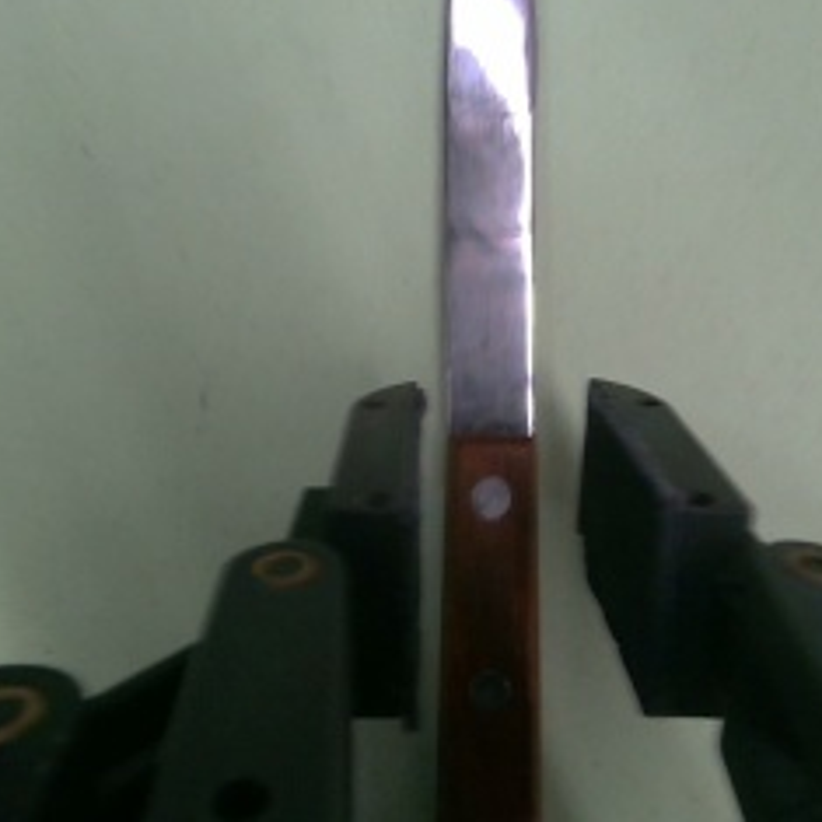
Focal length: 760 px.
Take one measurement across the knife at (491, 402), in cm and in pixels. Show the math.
True size ≈ 1.3 cm
Endpoints: (449, 402), (529, 402)
Size in the image = 529 − 449 = 80 px
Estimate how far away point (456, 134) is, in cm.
12.6
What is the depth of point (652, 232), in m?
0.12
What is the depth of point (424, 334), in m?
0.13
